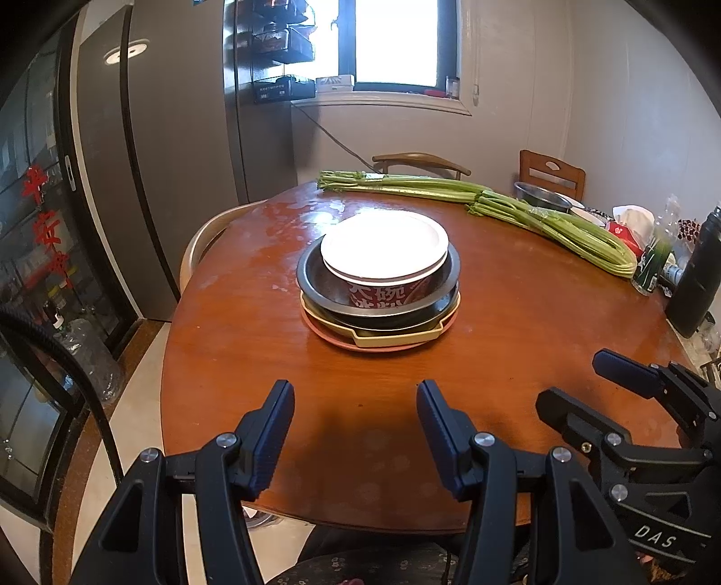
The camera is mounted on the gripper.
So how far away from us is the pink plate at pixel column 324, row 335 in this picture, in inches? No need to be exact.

roughly 9 inches

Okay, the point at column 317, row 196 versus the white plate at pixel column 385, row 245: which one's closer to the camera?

the white plate at pixel column 385, row 245

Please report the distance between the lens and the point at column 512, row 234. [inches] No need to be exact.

roughly 18 inches

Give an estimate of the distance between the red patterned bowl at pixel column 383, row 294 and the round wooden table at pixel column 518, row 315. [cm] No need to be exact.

roughly 20 centimeters

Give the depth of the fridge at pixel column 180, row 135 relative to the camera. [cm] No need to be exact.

roughly 63 centimeters

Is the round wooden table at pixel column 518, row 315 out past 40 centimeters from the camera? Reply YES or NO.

NO

